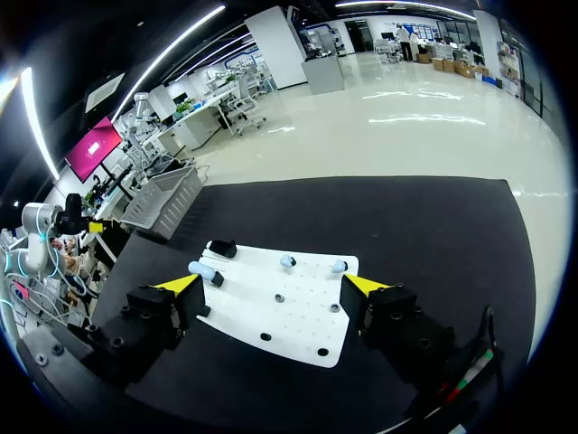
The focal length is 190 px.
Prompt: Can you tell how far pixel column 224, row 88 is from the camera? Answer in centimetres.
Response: 424.4

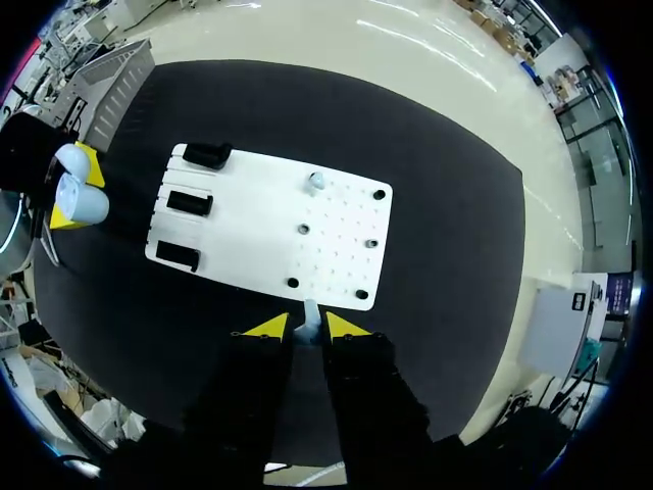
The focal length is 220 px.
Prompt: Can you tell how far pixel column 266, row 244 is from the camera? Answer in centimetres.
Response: 23.7

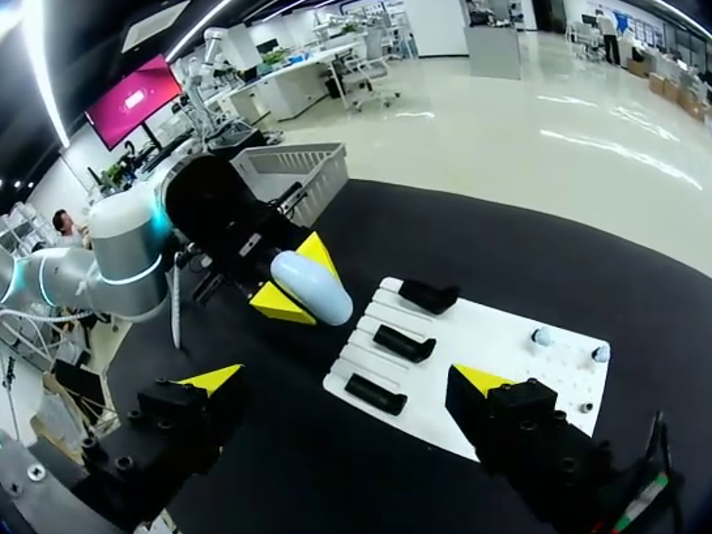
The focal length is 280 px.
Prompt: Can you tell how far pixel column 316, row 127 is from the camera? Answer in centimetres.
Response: 290.8

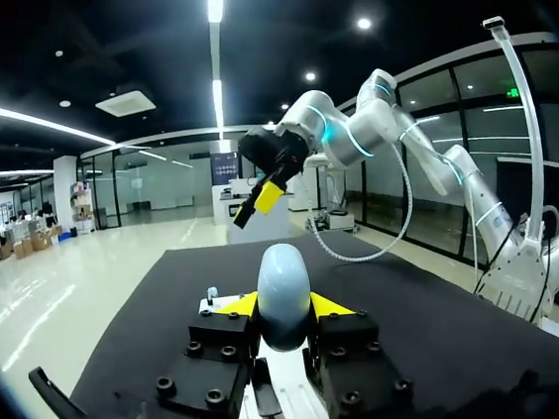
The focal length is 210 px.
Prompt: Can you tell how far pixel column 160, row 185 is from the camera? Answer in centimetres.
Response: 465.6

